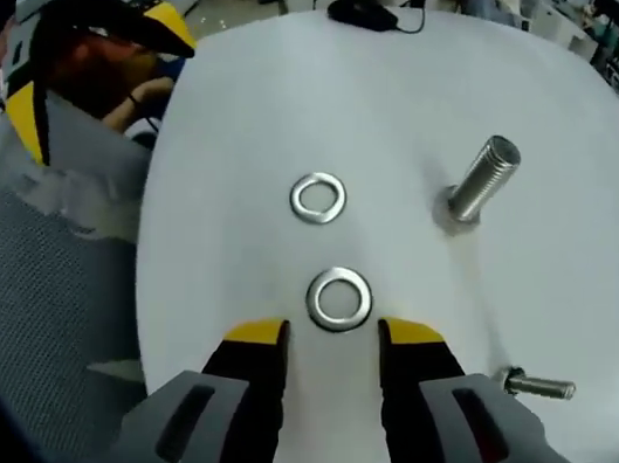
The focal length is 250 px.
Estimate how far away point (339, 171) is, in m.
0.166
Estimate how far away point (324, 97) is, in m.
0.202
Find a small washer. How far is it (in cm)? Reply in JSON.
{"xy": [337, 274], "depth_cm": 13.5}
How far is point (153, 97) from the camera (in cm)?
45.7
